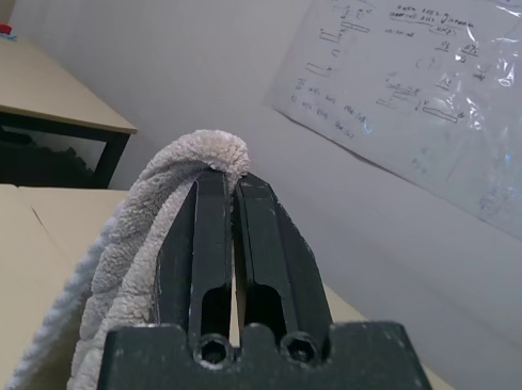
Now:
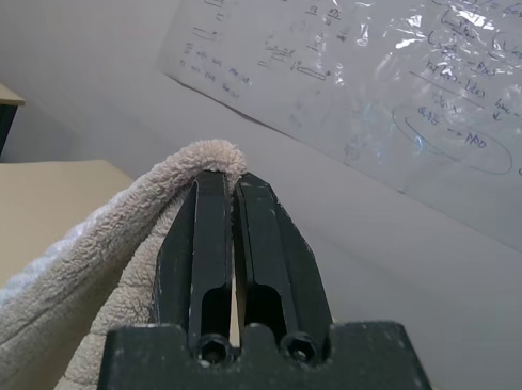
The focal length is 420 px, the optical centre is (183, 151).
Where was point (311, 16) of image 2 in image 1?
[441, 52]
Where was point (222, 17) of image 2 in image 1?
[339, 53]
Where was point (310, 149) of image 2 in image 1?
[435, 198]
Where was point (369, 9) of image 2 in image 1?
[516, 45]
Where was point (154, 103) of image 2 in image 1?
[261, 138]
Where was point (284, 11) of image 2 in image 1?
[409, 47]
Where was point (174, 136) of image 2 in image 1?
[280, 173]
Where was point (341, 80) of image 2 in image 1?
[477, 123]
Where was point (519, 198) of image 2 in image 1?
out of view
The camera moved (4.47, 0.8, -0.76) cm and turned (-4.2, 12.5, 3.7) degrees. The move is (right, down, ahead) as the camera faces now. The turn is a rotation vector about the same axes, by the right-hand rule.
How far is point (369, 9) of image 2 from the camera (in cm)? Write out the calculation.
Match in image 1: (516, 45)
Lens distortion: too large to triangulate
Estimated depth ~ 112.7 cm
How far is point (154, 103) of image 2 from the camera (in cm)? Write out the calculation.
Match in image 1: (261, 138)
Lens distortion: small
Corrected for the turn = (261, 138) rotated by (4.2, -12.5, -3.7) degrees = (167, 105)
Parallax in x = 167 - 154 = 13 px
Pixels from centre = 167 - 183 = -16 px
Depth = (focal length * move right - pixels from centre * move ahead) / parallax = (420 * 4.47 - (-16) * (-0.76)) / 13 = (1877.4 - 12.16) / 13 = 1865.24 / 13 = 143.5 cm
